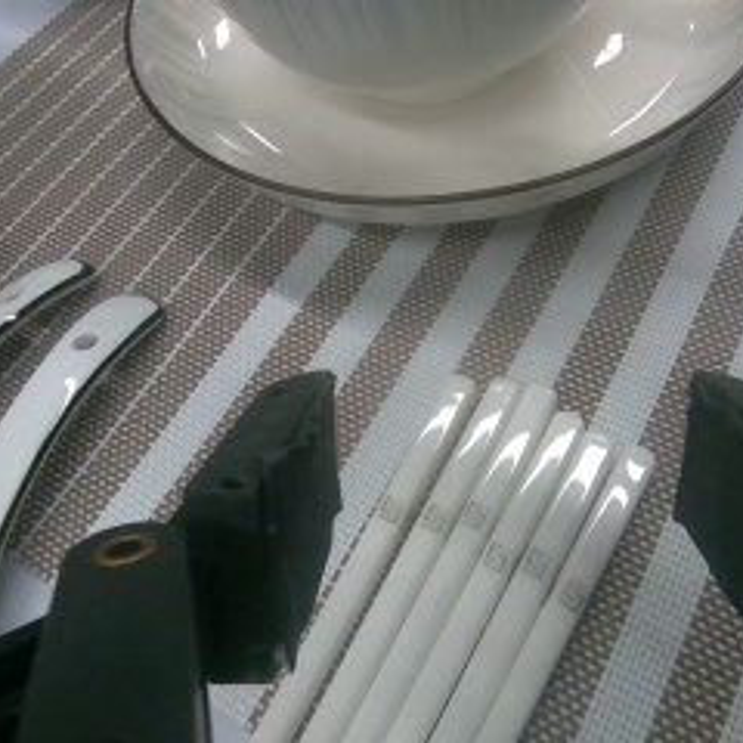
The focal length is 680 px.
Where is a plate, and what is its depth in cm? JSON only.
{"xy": [363, 159], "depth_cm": 18.7}
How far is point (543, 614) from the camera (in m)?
0.13
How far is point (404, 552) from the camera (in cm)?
13.7
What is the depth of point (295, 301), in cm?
17.7
